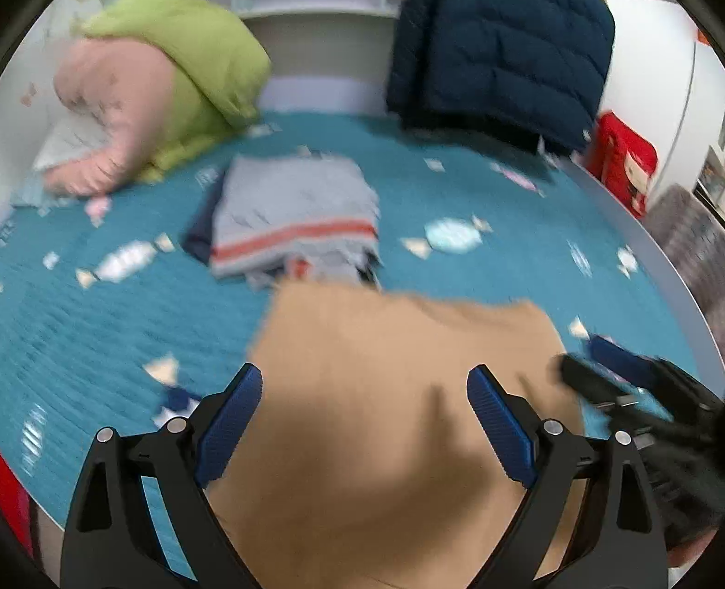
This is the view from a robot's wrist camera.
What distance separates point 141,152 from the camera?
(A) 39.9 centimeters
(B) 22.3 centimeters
A

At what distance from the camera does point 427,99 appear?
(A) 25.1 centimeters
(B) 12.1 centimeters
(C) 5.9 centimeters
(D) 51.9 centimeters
D

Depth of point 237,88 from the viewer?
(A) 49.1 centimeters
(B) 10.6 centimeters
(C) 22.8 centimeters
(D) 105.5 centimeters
A

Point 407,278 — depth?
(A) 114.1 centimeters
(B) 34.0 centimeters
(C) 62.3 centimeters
B

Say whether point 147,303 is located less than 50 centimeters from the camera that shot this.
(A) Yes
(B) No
A

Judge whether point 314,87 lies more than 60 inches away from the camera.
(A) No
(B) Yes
A

